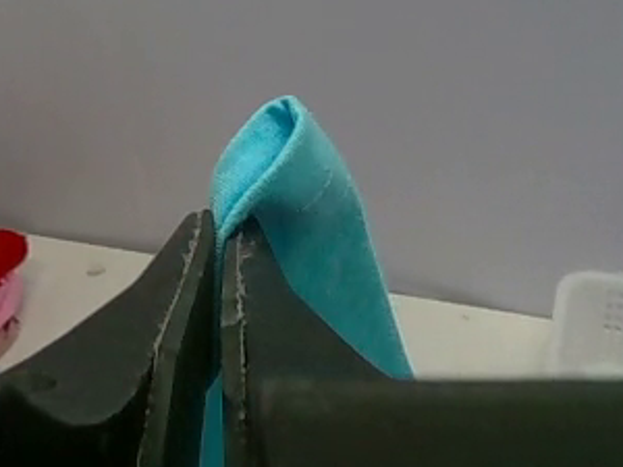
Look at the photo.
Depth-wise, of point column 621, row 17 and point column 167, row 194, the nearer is point column 621, row 17.
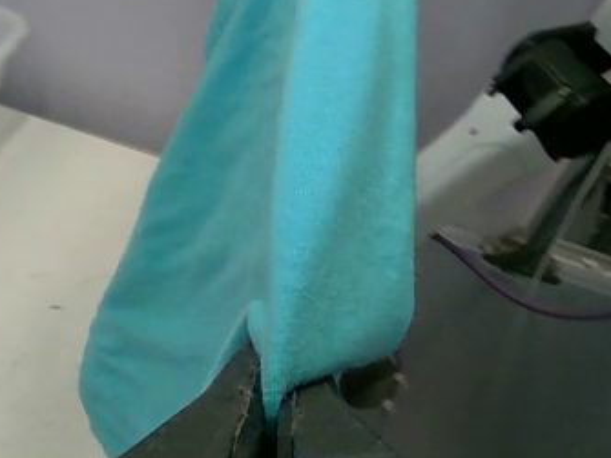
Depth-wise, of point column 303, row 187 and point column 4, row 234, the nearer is point column 303, row 187.
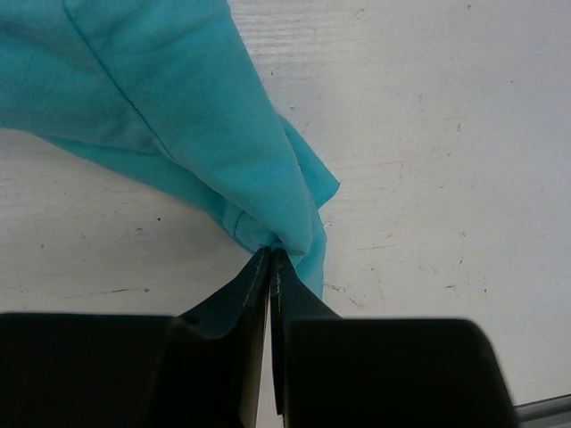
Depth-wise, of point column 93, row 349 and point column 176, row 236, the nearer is point column 93, row 349.
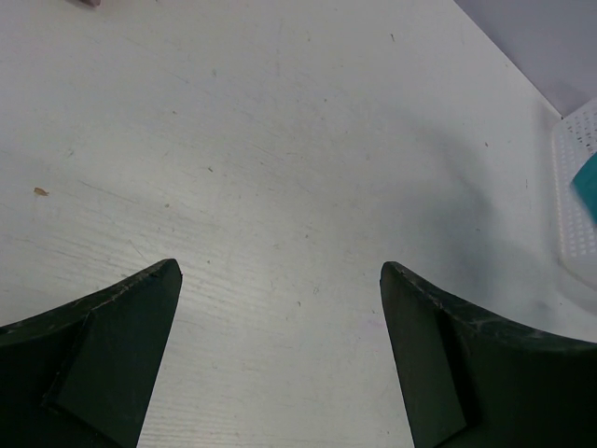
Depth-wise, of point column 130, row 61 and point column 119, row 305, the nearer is point column 119, row 305.
